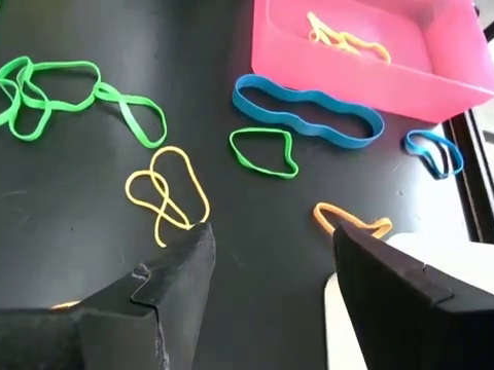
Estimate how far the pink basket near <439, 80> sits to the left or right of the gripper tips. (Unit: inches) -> 6.8 to the right
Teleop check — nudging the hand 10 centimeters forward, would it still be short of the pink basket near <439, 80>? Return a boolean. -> true
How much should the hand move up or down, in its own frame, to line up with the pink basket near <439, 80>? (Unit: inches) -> 1.4 up
